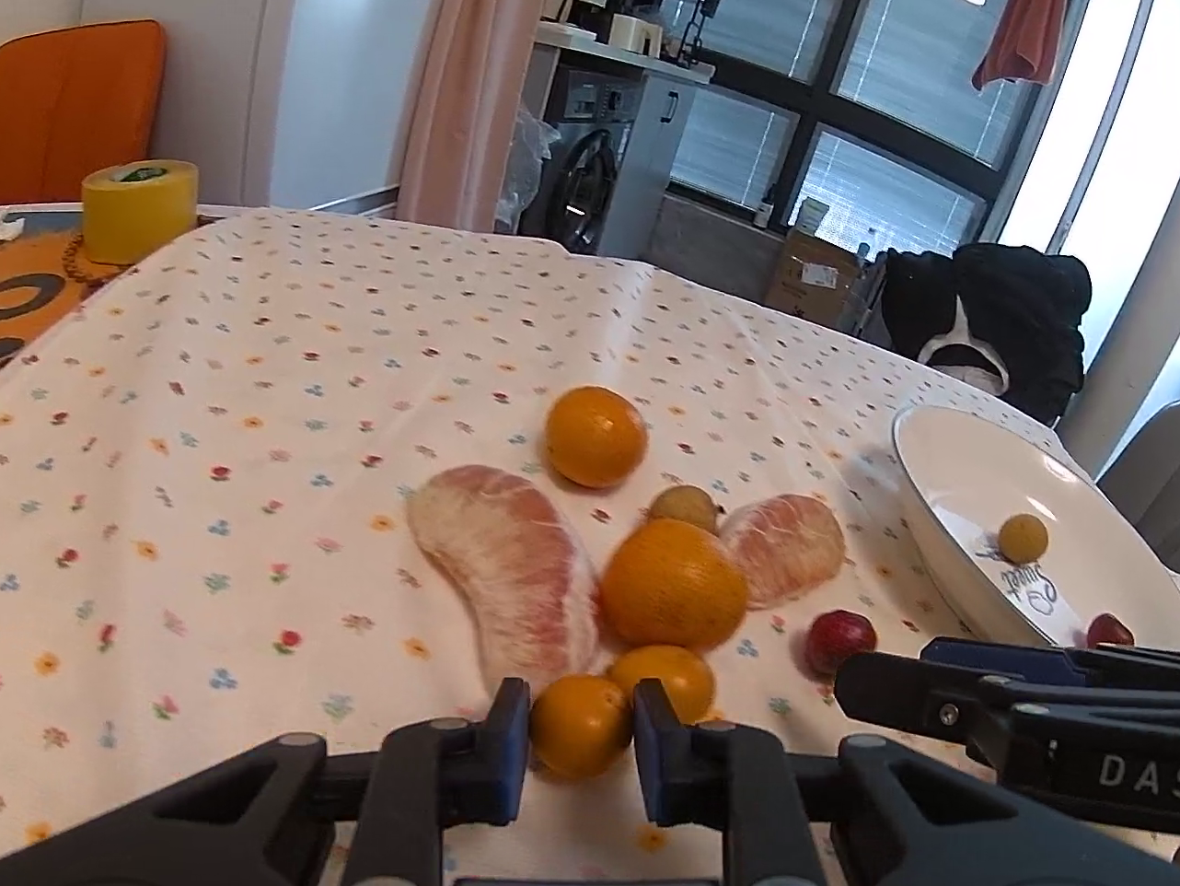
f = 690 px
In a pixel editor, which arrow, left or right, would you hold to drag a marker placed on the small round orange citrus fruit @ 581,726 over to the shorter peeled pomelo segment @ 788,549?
Right.

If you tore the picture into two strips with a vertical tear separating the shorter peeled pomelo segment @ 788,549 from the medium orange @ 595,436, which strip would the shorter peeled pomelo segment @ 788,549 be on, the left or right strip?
Right.

